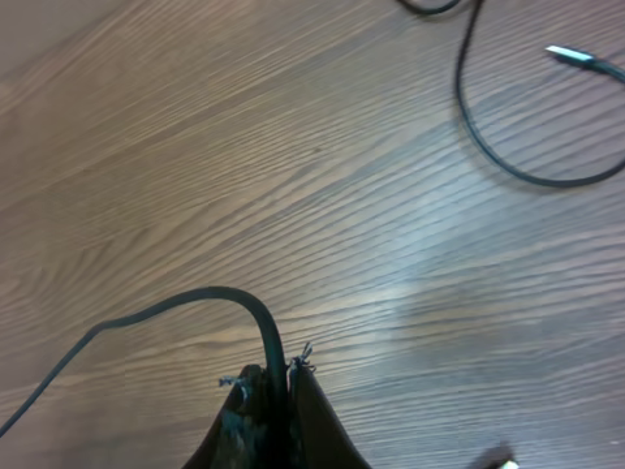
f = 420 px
> Camera-to-spot at <99, 219> range? Measure in centimetres.
44.0 cm.
> Camera-to-spot at <133, 412> range? Measure in centimetres.
40.7 cm.
> Camera-to-spot at <25, 181> range? Measure in centimetres.
47.8 cm.
